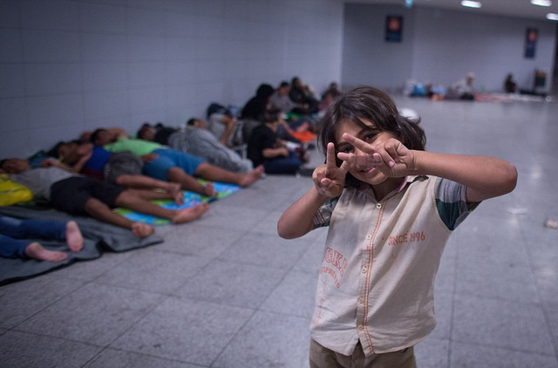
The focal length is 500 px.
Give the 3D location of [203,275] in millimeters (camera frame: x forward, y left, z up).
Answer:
(3361, 508, -613)

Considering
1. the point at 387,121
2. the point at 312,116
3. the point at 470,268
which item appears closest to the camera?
the point at 387,121

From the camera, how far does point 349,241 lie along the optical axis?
1288 mm

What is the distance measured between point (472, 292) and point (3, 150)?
4.33 meters

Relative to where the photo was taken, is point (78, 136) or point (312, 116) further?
point (312, 116)

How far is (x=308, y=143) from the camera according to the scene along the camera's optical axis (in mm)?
7953

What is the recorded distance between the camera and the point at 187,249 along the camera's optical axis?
12.5 feet

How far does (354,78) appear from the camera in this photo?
18781 mm

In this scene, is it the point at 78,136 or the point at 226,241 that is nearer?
the point at 226,241

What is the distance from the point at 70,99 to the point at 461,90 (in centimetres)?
1487

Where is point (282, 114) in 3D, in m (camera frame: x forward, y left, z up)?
(9.30, -0.07, 1.29)

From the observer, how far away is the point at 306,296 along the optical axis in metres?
3.07

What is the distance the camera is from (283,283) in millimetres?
3240

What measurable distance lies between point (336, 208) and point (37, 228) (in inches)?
123

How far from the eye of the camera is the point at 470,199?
1.17 metres

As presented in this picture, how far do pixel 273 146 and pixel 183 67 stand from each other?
7.13ft

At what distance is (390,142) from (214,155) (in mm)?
5129

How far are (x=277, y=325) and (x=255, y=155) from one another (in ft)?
12.8

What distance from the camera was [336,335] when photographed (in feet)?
4.23

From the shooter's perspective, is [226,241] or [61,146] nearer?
[226,241]

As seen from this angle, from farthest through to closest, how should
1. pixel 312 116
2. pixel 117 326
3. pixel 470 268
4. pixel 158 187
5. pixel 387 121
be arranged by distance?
pixel 312 116 → pixel 158 187 → pixel 470 268 → pixel 117 326 → pixel 387 121

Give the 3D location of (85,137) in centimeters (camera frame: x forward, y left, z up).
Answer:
(559, 216, 52)

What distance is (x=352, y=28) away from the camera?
60.2 feet
